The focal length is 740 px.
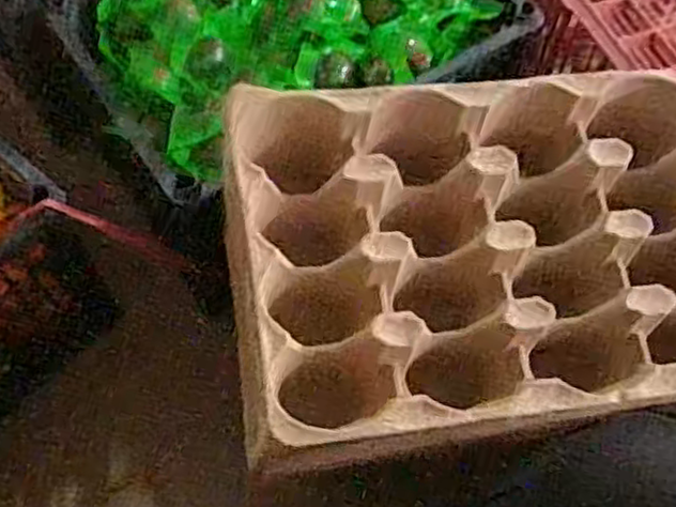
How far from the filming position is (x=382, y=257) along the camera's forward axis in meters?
0.54

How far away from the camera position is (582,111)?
64.0 centimetres

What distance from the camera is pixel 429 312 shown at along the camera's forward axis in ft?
1.94

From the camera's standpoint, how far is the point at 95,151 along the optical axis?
0.86m

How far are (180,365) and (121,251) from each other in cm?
13.6

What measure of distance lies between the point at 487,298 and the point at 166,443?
390mm

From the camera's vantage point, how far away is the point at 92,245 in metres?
0.77

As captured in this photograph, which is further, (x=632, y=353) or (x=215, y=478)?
(x=215, y=478)

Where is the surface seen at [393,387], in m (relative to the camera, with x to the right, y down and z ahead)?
(0.041, 0.099, 0.540)

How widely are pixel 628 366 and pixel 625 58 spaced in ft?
1.11

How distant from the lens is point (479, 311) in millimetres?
591

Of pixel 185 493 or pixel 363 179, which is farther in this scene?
pixel 185 493

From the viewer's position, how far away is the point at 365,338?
1.727 feet

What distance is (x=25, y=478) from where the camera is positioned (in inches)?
28.98

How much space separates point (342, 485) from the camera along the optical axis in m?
0.73

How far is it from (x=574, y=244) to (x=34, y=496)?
0.58 metres

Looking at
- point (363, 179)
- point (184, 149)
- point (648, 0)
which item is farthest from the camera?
point (648, 0)

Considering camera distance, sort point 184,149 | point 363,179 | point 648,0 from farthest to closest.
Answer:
point 648,0, point 184,149, point 363,179

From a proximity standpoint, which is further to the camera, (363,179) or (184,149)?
(184,149)

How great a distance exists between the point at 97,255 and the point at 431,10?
44.0 cm

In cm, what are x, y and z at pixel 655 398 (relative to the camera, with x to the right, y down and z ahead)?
(23.0, 10.6, 53.6)

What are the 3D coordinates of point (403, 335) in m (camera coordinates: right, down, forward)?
(0.046, 0.058, 0.523)

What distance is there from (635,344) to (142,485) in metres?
0.50
